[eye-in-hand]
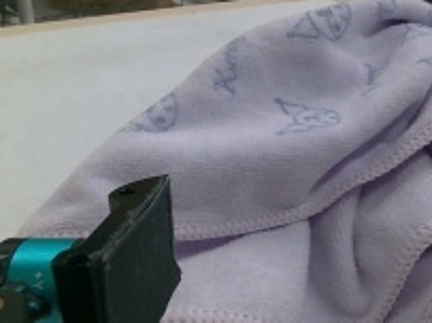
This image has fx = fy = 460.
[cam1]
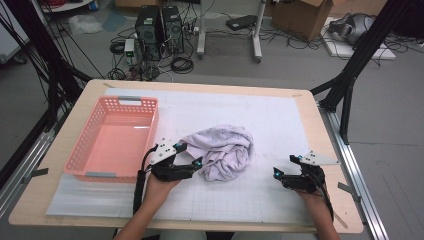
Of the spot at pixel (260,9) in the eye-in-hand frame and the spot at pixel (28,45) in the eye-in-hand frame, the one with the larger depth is the spot at pixel (260,9) in the eye-in-hand frame.
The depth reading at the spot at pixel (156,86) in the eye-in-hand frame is 329 millimetres.
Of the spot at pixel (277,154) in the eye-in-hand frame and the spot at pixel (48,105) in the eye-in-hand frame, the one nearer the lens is the spot at pixel (277,154) in the eye-in-hand frame.
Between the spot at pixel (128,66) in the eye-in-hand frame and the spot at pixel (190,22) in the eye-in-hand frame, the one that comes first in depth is the spot at pixel (128,66) in the eye-in-hand frame.
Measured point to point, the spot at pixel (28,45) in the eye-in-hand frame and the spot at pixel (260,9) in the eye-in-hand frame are 239 millimetres apart.
